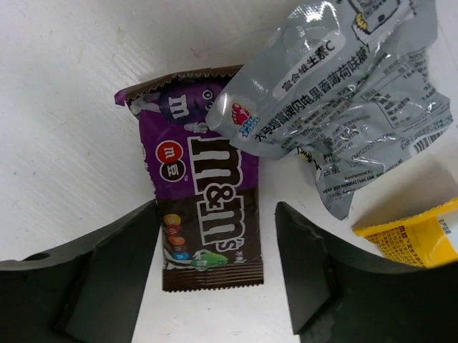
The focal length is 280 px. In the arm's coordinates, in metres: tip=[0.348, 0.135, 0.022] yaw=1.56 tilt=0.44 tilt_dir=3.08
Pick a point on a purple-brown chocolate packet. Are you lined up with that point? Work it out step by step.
Purple-brown chocolate packet: at (204, 179)
Spot straight below the gripper: (217, 206)
Offset right in the image ~ -0.006 m
Offset up in the image ~ 0.021 m
Image right, in the arm's axes = (cos(yaw), sin(yaw)) = (cos(1.56), sin(1.56)) = (0.011, 1.000)
Image up, in the arm's axes = (-sin(yaw), cos(yaw)) = (-1.000, 0.011)
Move = offset right * image right + offset up * image up = -0.006 * (0.011, 1.000) + 0.021 * (-1.000, 0.011) = (-0.021, -0.006) m
New position = tip + move = (0.348, 0.135) + (-0.021, -0.006) = (0.327, 0.129) m
Length of the move = sqrt((-0.021)**2 + (-0.006)**2) = 0.022 m
Lined up (within 0.02 m)? 0.022 >= 0.02, so no
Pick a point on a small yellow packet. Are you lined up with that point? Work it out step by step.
Small yellow packet: at (422, 241)
Spot straight below the gripper: (217, 206)
Offset right in the image ~ 0.107 m
Offset up in the image ~ -0.014 m
Image right, in the arm's axes = (cos(yaw), sin(yaw)) = (cos(1.56), sin(1.56)) = (0.011, 1.000)
Image up, in the arm's axes = (-sin(yaw), cos(yaw)) = (-1.000, 0.011)
Move = offset right * image right + offset up * image up = 0.107 * (0.011, 1.000) + (-0.014) * (-1.000, 0.011) = (0.015, 0.107) m
New position = tip + move = (0.348, 0.135) + (0.015, 0.107) = (0.363, 0.242) m
Length of the move = sqrt(0.015**2 + 0.107**2) = 0.108 m
Lined up (within 0.02 m)? 0.108 >= 0.02, so no
